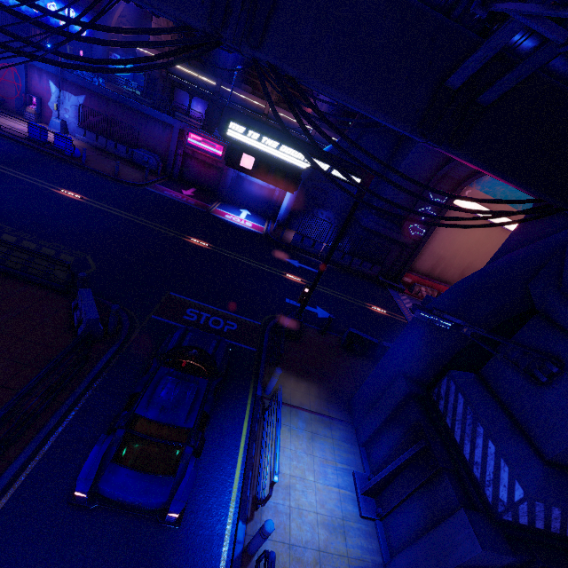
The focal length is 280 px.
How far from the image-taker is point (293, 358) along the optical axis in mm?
11359

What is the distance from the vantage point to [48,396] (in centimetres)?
679

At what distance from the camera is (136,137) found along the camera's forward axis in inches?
985

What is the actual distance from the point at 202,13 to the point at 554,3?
6773mm

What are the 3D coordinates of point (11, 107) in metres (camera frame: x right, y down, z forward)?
(-23.08, -14.90, 24.02)

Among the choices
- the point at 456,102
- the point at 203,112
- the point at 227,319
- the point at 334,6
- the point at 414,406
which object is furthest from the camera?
the point at 203,112

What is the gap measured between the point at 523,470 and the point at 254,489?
5.54m

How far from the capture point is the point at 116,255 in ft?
42.5

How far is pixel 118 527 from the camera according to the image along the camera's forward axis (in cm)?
550

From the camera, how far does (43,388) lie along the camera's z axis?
22.6 ft

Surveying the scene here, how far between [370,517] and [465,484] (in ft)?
8.77

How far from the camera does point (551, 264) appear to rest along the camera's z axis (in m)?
5.95

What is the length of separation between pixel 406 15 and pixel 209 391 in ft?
29.9

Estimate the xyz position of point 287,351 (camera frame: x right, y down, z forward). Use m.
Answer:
(0.13, 2.76, 11.53)

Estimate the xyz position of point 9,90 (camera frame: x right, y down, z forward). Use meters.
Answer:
(-22.68, -15.94, 23.45)

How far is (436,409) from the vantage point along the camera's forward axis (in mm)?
7449

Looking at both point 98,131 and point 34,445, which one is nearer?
point 34,445

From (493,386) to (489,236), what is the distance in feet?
77.1

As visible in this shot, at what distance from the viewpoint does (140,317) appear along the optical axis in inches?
406

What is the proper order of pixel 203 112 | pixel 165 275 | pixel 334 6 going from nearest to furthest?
pixel 334 6, pixel 165 275, pixel 203 112

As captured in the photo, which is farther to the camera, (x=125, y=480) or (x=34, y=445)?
(x=34, y=445)

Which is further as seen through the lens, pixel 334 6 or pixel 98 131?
pixel 98 131

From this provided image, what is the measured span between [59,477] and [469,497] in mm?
8355
